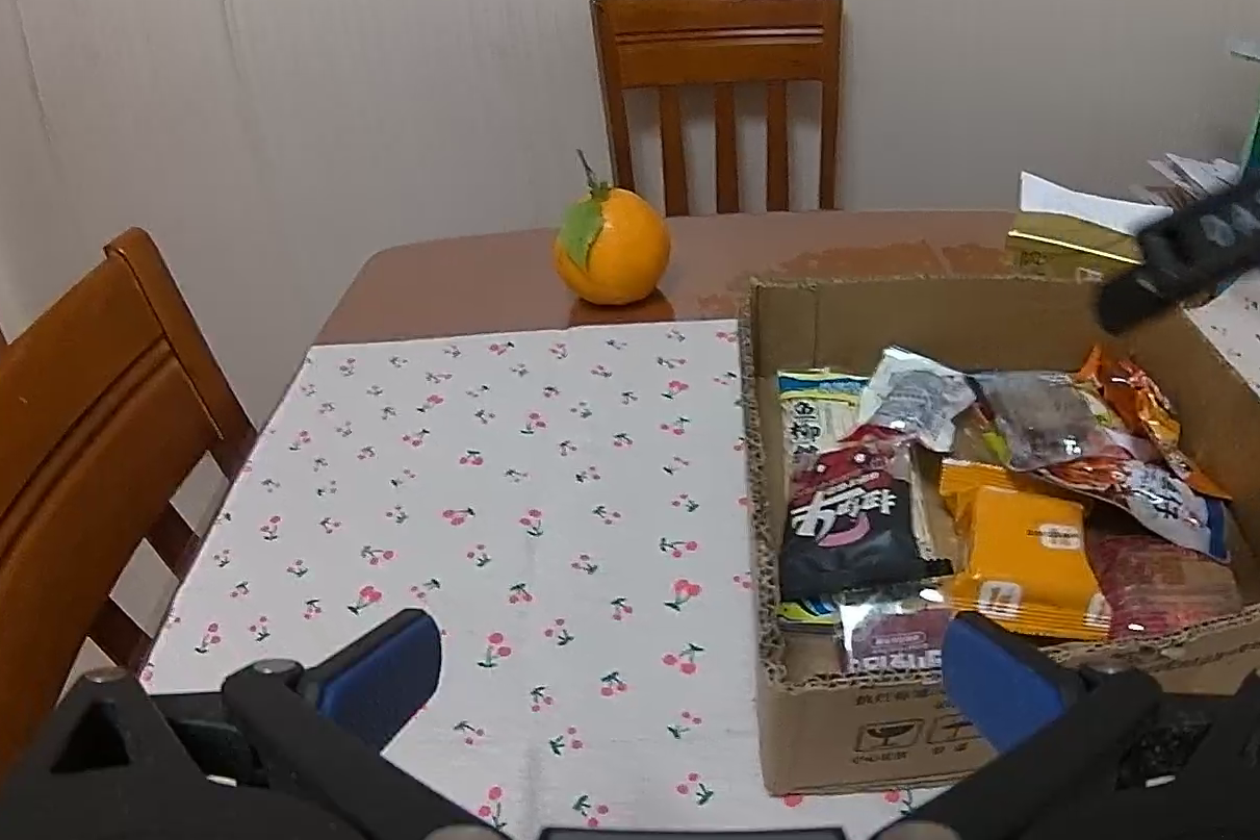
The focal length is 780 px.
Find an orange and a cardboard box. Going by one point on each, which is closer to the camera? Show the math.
Orange: pixel (610, 225), depth ~ 49.6 cm
Cardboard box: pixel (830, 733), depth ~ 22.2 cm
Comparison: 22.2 < 49.6
Answer: cardboard box
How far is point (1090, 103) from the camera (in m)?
1.186
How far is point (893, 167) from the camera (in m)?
1.276
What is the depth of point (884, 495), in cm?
29.2
